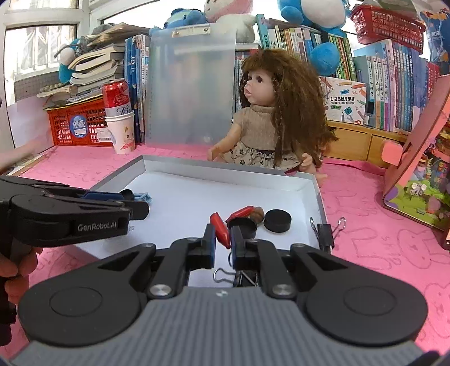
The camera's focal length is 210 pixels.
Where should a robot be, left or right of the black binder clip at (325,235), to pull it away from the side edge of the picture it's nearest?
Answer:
Left.
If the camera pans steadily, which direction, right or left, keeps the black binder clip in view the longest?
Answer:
Right.
